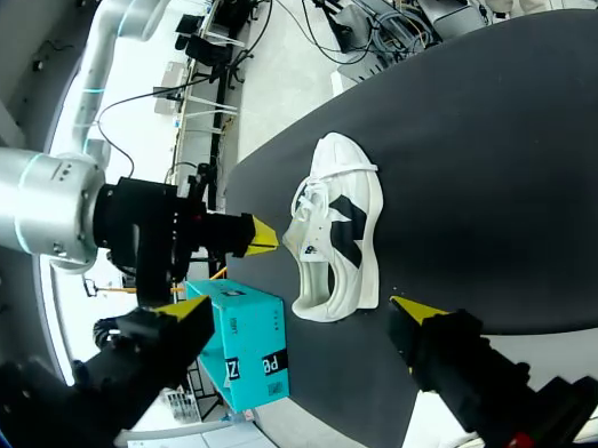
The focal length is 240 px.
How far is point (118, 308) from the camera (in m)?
2.29
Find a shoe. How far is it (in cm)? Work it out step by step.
Location: (339, 199)
Endpoints: (290, 225), (373, 229)
Apparent size = sqrt((373 - 290)^2 + (229 - 225)^2) = 83 px
True size: about 12.1 cm
Distance from the camera = focal length * true size / apparent size = 240 * 12.1 / 83 = 35.0 cm
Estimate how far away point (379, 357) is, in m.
0.32
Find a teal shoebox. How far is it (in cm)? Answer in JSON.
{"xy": [244, 361], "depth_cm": 45.5}
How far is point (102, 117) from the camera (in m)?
2.42
